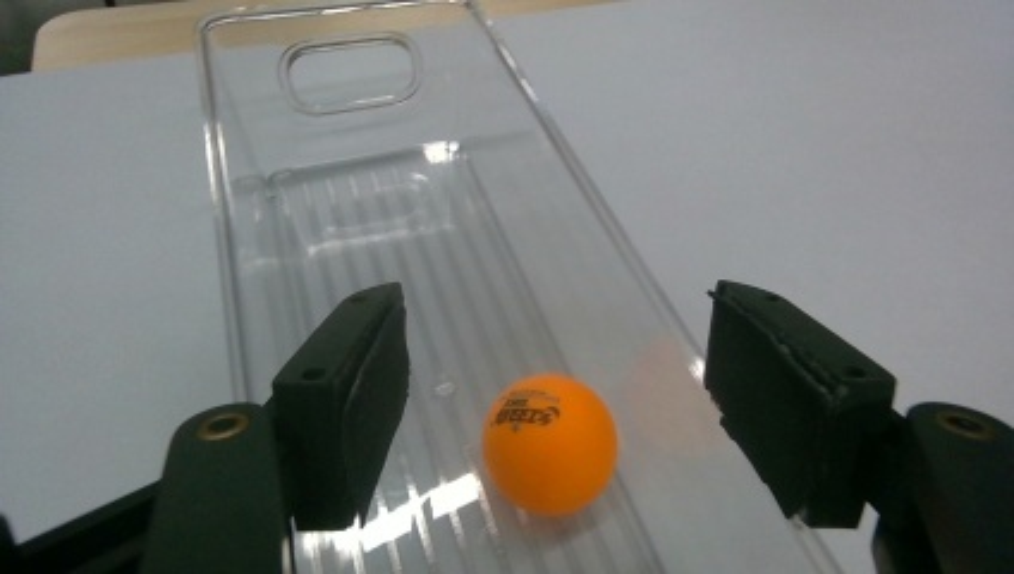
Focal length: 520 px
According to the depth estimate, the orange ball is 14.7 centimeters from the camera.
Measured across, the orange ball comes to 4.0 centimeters.
